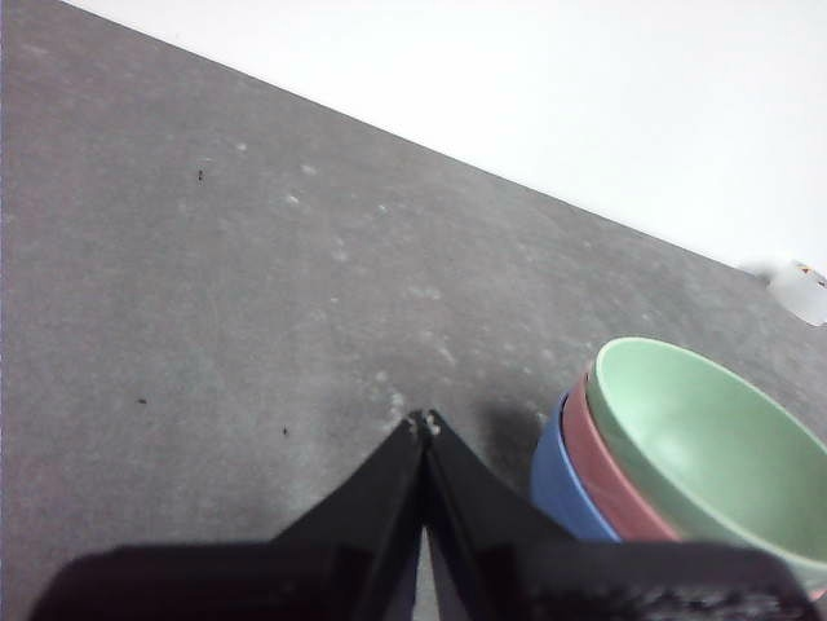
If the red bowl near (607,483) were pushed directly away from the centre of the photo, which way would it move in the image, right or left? right
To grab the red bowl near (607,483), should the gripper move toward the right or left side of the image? right
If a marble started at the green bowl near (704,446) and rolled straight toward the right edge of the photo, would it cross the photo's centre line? no
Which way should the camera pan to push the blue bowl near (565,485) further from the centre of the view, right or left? left
